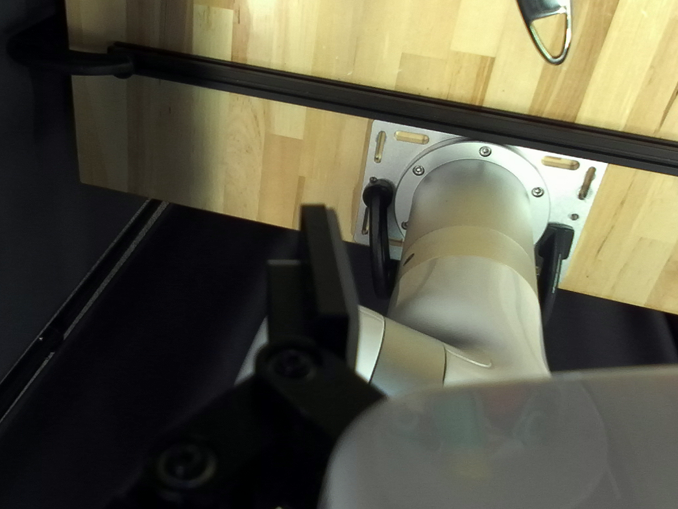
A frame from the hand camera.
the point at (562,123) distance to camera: 0.56m
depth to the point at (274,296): 0.13m
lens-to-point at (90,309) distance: 0.91m
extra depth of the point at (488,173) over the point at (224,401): 0.43m
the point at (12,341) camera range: 0.76m
